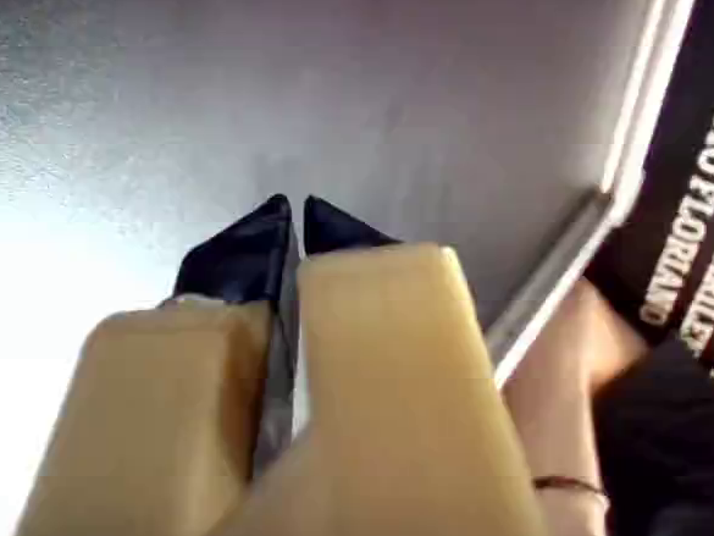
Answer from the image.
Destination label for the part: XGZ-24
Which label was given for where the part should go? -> It's XGZ-24.
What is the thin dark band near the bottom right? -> It looks like a bracelet or cord worn around a person's wrist.
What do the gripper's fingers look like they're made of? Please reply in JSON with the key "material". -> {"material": "plastic, possibly with rubbery tips"}
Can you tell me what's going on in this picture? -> A gripper with two yellowish, dark-tipped fingers is held over a smooth grey surface, with a person's arm and dark clothing with white lettering visible at the right.
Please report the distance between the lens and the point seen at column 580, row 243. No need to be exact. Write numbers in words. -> Fifty centimetres
